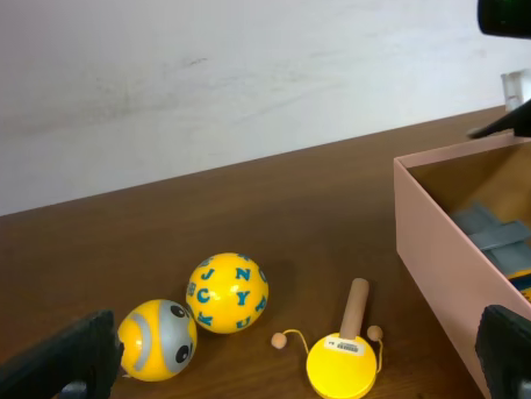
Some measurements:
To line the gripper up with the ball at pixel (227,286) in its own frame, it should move 2.2in left and 4.5in down.
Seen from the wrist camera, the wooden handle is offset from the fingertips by 1.9in right.
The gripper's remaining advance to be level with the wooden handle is 6.9in.
